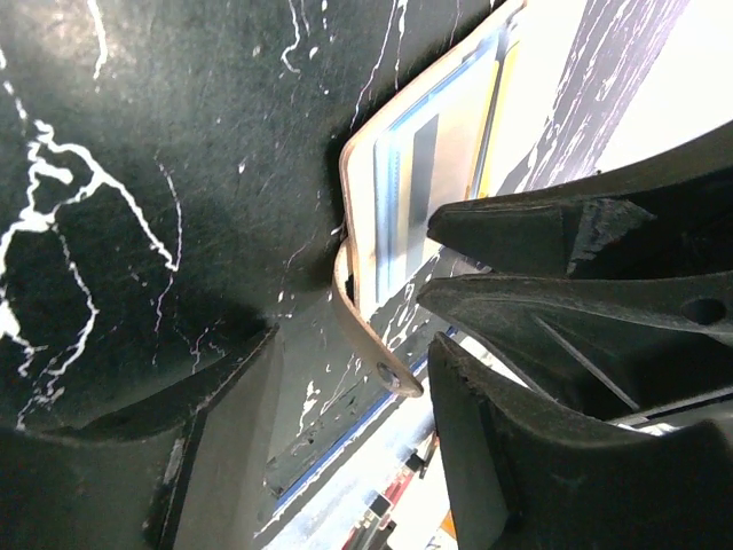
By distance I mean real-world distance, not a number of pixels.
the spot at pixel (168, 463) → the spot at pixel (441, 171) length = 5.3 inches
nearer the camera, the spot at pixel (420, 257) or the spot at pixel (168, 463) = The spot at pixel (168, 463)
the spot at pixel (147, 343) z distance from camera = 4.1 inches
depth separation the spot at pixel (459, 361) to the spot at pixel (441, 171) = 2.2 inches
depth reading for the spot at pixel (109, 248) = 3.3 inches
